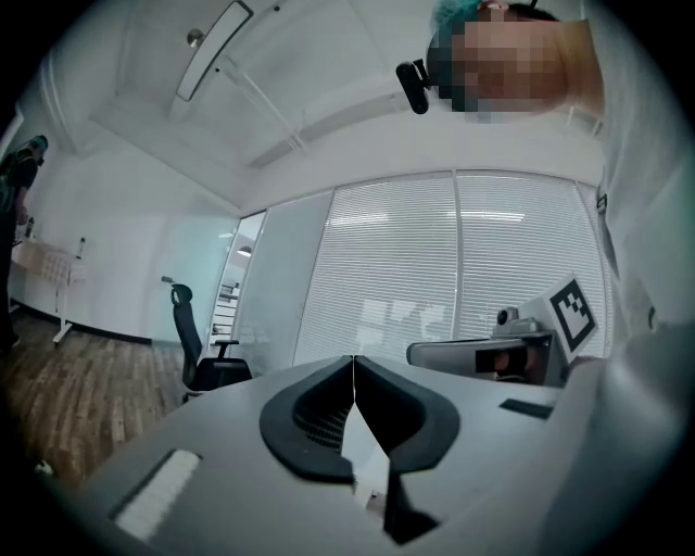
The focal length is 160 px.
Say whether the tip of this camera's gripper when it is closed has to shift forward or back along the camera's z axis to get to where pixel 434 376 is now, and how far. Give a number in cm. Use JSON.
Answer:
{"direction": "back", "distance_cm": 4.1}

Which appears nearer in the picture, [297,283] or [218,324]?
[297,283]

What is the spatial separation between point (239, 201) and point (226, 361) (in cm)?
249.3

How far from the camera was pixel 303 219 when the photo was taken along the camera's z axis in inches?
62.72

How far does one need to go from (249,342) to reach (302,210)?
1542 mm

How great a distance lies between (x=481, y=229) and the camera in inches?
33.15

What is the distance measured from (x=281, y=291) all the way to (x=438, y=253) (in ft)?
4.360

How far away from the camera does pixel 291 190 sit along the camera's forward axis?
181.7 cm

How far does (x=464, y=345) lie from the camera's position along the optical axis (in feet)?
0.397

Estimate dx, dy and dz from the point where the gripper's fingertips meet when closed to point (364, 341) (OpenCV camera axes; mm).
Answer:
(85, 355, 902)

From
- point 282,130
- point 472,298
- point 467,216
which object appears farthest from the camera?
point 282,130

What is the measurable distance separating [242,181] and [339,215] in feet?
7.657

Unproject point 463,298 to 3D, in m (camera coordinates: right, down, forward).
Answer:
(0.640, 0.113, 0.818)

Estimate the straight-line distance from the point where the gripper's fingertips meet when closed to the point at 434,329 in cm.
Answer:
90.5

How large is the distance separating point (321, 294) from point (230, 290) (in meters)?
2.285

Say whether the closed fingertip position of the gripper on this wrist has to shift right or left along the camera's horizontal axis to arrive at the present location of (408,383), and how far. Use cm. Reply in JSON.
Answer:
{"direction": "right", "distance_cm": 2.0}

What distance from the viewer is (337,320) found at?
113.5 centimetres

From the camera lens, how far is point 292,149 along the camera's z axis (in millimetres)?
2126

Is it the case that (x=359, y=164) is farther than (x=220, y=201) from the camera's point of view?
No

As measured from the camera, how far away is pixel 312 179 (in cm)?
169.4

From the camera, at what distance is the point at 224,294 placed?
2.415 meters

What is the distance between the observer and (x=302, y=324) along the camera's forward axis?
1.266m

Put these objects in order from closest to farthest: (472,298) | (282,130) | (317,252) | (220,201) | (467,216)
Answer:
(472,298), (467,216), (317,252), (282,130), (220,201)

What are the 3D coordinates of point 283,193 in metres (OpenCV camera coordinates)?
(-0.844, -1.084, 1.883)

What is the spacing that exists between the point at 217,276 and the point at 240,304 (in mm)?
964

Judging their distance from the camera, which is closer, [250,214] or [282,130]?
[282,130]

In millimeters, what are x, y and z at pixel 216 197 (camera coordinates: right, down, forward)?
(-2085, -1274, 1995)
